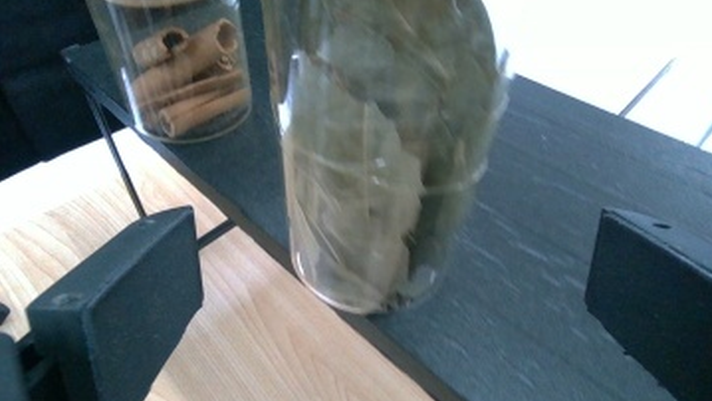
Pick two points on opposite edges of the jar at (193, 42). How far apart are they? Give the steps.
Real size ≈ 6.0 cm
Edge pixels: (108, 55), (241, 35)
Size in the image = √((241 - 108)² + (55 - 35)²) = 134 px
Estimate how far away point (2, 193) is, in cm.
104.2
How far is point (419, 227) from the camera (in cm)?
13.3
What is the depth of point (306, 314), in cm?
39.0
